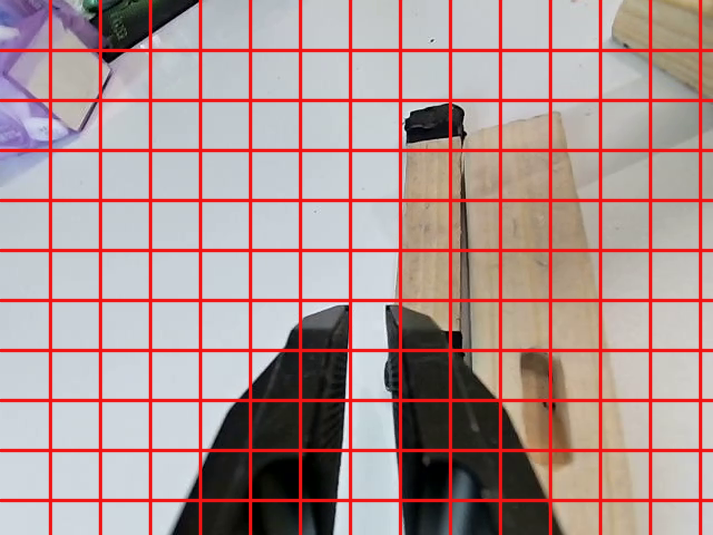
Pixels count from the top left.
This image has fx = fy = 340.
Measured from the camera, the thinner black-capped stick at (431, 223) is 14.2 centimeters away.
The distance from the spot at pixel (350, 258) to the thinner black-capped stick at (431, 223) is 4.3 centimeters.
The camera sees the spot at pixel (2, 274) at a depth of 24.2 centimeters.
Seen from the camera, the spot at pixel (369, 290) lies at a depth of 15.2 centimeters.
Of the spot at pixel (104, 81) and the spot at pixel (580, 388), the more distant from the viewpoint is the spot at pixel (104, 81).
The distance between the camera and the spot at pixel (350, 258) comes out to 16.2 centimeters.
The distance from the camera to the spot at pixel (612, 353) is 11.6 centimeters.
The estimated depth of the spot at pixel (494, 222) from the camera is 13.2 centimeters.
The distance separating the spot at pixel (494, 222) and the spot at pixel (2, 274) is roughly 33.2 centimeters.
